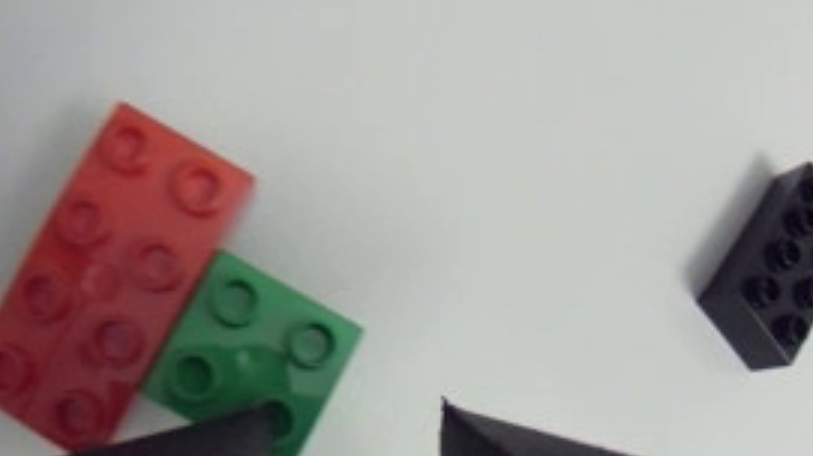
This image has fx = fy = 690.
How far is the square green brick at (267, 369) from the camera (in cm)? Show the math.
Physical size ≈ 3.0 cm
Endpoints: (180, 322), (325, 401)
Size in pixels = √((325 − 180)² + (401 − 322)²) = 165 px
Depth = focal length × physical size ÷ size in pixels = 690 × 3.0 ÷ 165 = 12.5 cm
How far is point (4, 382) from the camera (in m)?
0.112
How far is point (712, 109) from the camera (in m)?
0.208
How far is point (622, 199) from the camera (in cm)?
19.1
